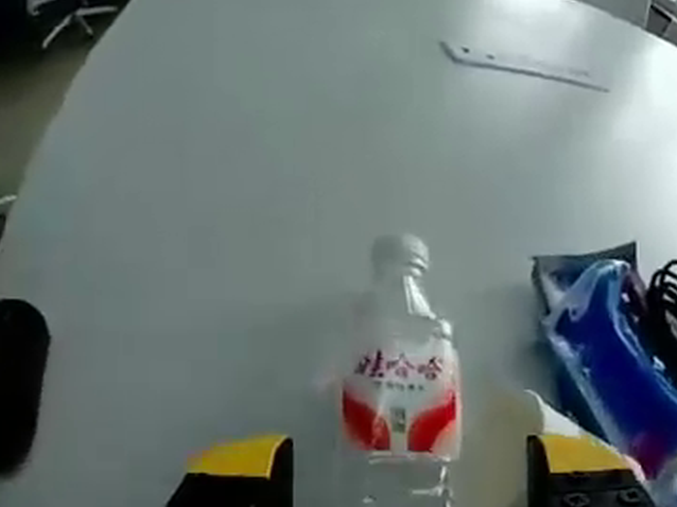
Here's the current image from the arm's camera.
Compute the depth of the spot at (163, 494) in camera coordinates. 6.2 inches
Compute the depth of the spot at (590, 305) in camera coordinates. 7.8 inches
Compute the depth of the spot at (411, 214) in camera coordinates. 10.7 inches
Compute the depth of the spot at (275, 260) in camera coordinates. 9.4 inches
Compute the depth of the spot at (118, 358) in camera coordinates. 7.6 inches
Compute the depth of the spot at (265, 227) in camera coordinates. 9.9 inches
